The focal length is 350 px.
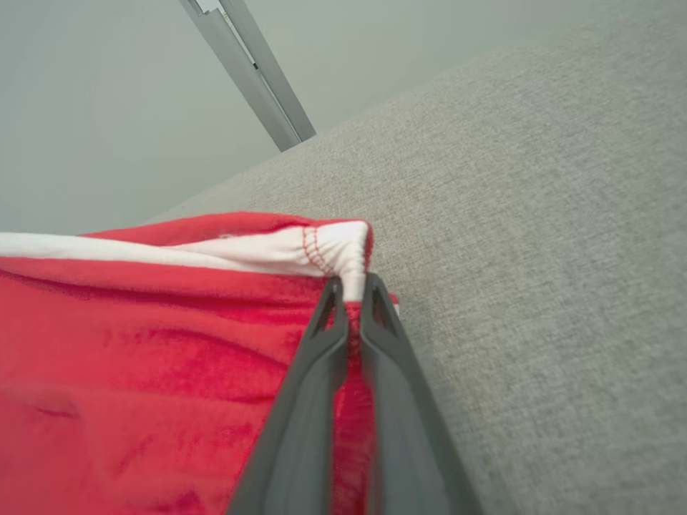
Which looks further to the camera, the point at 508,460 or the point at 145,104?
the point at 145,104

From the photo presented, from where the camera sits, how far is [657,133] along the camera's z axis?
0.127m

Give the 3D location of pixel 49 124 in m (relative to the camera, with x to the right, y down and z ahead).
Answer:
(-0.468, -0.211, 0.546)

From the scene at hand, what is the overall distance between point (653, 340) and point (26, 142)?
0.793 metres

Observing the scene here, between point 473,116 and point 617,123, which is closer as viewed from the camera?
point 617,123

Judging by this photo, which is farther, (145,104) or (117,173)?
(117,173)

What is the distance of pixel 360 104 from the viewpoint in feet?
1.851

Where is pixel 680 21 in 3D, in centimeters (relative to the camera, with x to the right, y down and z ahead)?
(17.1, -12.0, 17.0)

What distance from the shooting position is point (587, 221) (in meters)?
0.115

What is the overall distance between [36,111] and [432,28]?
0.612 meters

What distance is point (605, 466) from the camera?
7.5cm

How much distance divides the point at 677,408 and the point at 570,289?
37 mm

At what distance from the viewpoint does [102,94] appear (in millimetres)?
521

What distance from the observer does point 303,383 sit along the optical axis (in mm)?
68

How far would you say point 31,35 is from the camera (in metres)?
0.463

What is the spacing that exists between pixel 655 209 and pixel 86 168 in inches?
29.27

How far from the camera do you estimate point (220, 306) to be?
0.422 feet
